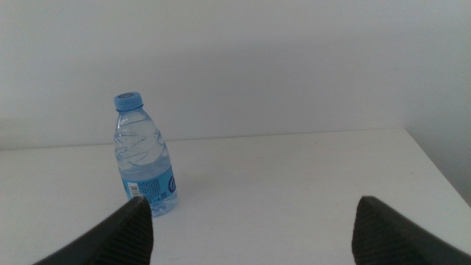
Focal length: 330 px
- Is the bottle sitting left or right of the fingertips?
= left
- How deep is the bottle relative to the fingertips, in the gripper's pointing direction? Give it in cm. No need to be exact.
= 27
